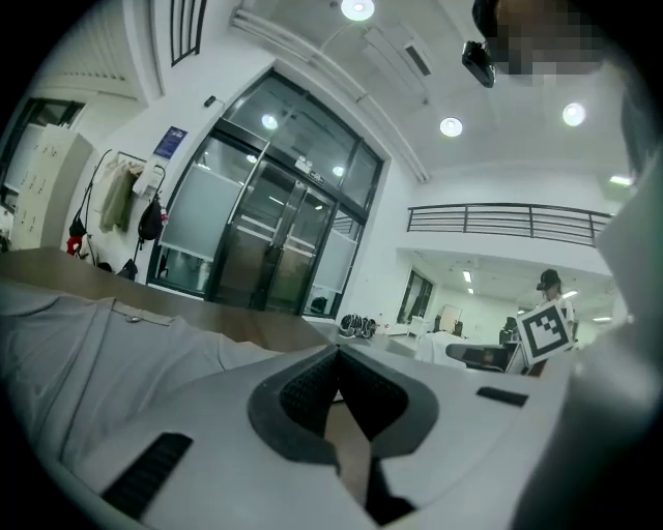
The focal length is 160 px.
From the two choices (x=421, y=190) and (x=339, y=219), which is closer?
(x=339, y=219)

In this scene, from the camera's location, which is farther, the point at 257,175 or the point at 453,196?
the point at 453,196

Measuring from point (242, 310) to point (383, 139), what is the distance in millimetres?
4621

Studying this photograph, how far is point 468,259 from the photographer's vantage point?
309.6 centimetres

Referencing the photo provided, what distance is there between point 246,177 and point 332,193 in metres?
1.572

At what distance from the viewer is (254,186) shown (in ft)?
7.037

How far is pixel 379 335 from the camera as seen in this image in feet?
11.842

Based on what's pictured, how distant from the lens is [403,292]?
4560 millimetres

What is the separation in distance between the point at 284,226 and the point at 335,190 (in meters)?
1.251

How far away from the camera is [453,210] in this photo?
326.4cm

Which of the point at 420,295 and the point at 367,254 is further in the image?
the point at 420,295

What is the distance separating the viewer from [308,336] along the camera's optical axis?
559mm

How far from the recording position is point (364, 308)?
356.6 centimetres

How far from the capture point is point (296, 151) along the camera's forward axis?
97.52 inches

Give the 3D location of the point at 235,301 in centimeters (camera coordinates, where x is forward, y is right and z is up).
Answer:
(225.2, -159.8, -56.6)

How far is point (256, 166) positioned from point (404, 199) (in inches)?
148.48

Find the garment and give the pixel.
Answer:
(83,352)

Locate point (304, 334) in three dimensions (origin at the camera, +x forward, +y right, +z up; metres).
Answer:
(0.564, -0.117, -0.261)
